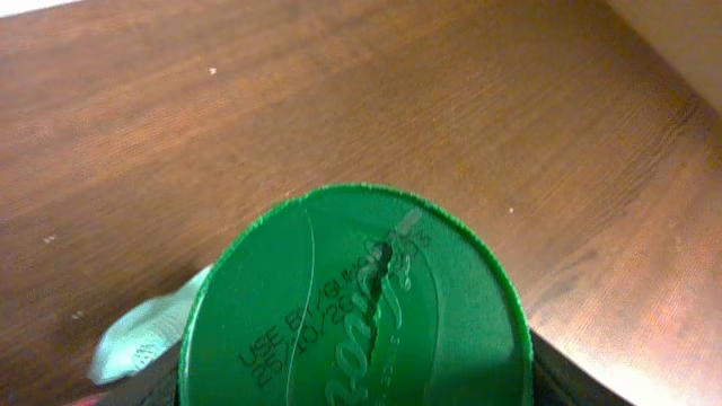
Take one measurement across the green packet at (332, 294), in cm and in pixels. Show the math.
Actual span ~ 5.9 cm
Edges: (197, 295), (515, 294)
Span in pixels = sqrt((515 - 197)**2 + (295 - 294)**2) = 318 px
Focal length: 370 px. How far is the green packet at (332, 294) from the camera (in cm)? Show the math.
Distance from the camera = focal length * actual span / span in pixels = 370 * 5.9 / 318 = 6.9 cm
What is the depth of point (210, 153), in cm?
26.6
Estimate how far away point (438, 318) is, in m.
0.067
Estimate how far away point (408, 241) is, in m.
0.071
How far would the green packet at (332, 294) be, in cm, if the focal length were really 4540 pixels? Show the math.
Distance from the camera = focal length * actual span / span in pixels = 4540 * 5.9 / 318 = 84.2 cm
